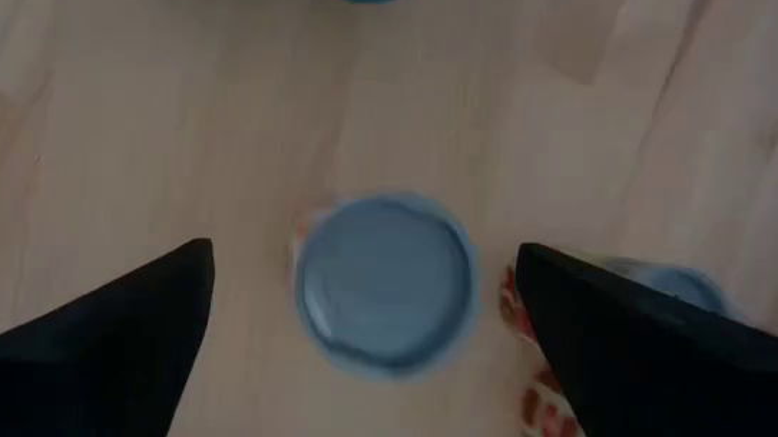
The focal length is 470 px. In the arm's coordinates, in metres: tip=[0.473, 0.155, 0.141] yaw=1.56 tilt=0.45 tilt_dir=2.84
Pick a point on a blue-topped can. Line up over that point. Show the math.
Blue-topped can: pixel (387, 284)
Where the gripper would land: (346, 254)
Error right in the image ≈ 0.015 m
Error up in the image ≈ -0.010 m
Image right, in the arm's axes = (cos(yaw), sin(yaw)) = (cos(1.56), sin(1.56)) = (0.011, 1.000)
Image up, in the arm's axes = (-sin(yaw), cos(yaw)) = (-1.000, 0.011)
Move = error right * image right + error up * image up = 0.015 * (0.011, 1.000) + (-0.010) * (-1.000, 0.011) = (0.010, 0.015) m
Target = tip + move = (0.473, 0.155) + (0.010, 0.015) = (0.483, 0.170) m
Length of the move = sqrt(0.010^2 + 0.015^2) = 0.018 m
Lined up before moving (within 0.02 m)? 0.018 < 0.02, so yes
